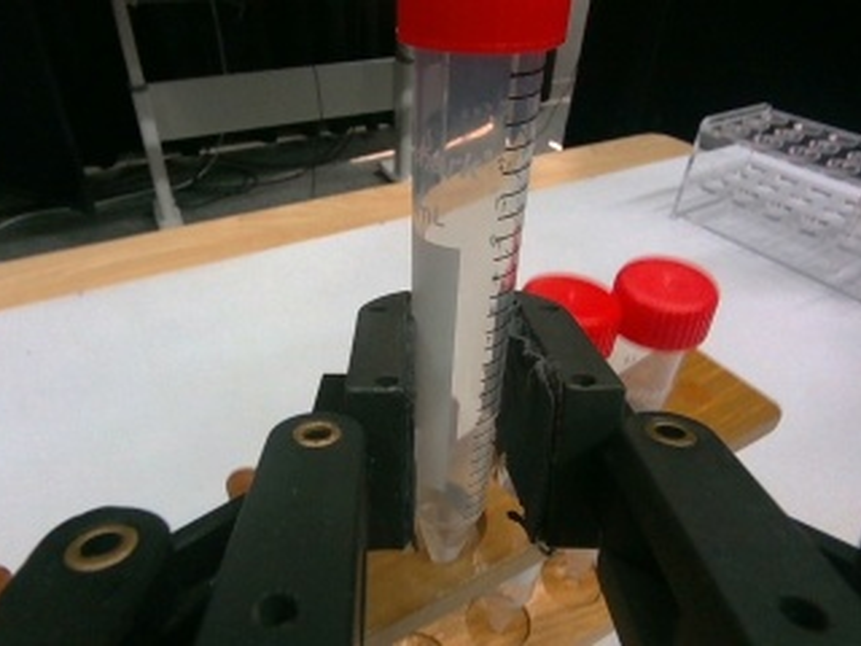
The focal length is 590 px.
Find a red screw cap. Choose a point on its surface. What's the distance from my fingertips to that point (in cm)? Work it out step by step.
Where the fingertips would meet: pixel (453, 362), depth ~ 11.4 cm
Red screw cap: pixel (571, 289), depth ~ 12.2 cm
Forward = object depth - fingertip depth = 12.2 - 11.4 = 0.8 cm
Right of the fingertips ~ 2.5 cm
Down from the fingertips ~ -1.5 cm
Distance = sqrt(forward**2 + right**2 + down**2) = sqrt(0.8**2 + 2.5**2 + (-1.5)**2) = 3.0 cm
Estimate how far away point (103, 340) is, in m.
0.311
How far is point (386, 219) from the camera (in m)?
0.472
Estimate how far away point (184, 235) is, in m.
0.441
